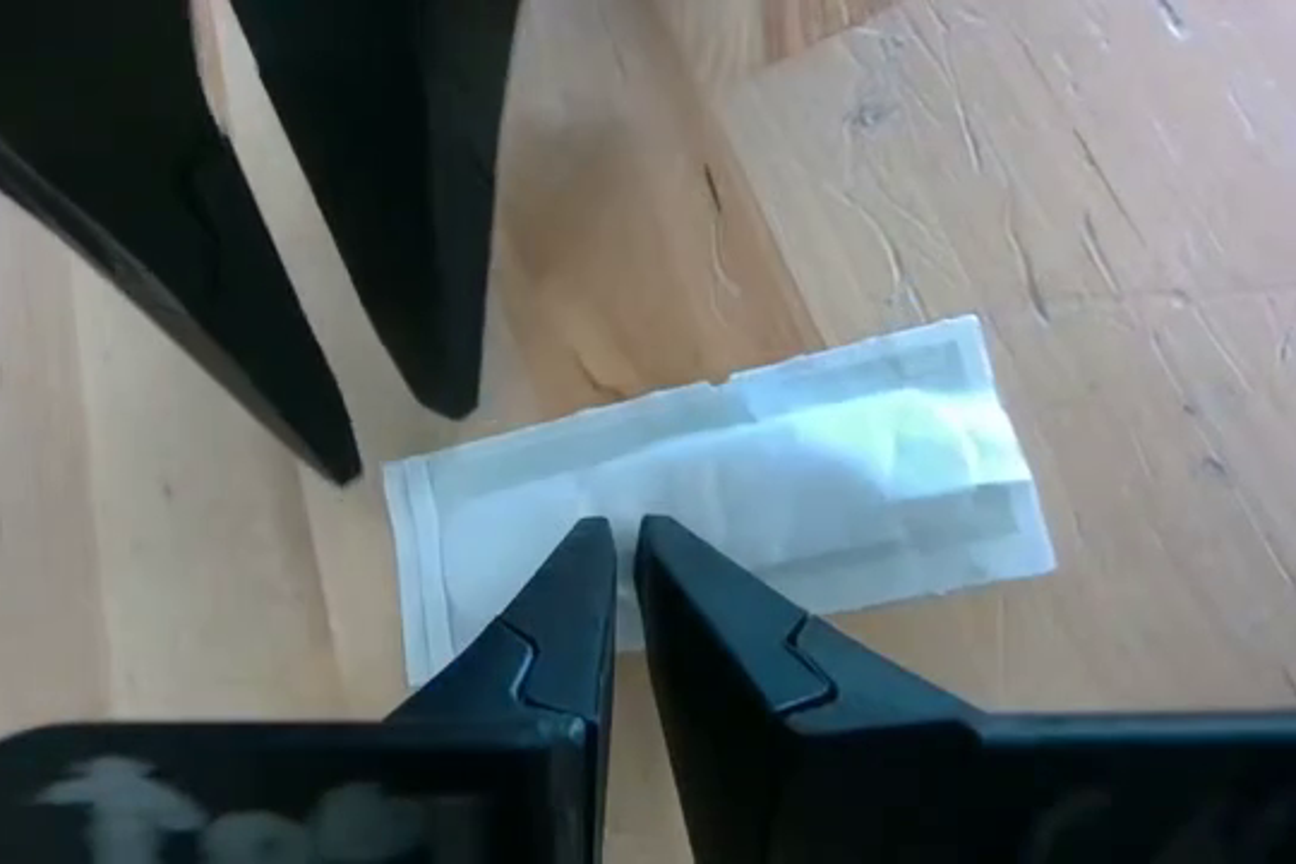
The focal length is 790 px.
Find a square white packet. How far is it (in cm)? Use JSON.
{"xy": [838, 464], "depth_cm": 10.3}
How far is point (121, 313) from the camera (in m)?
0.152
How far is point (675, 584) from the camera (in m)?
0.087
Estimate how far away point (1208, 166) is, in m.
0.098
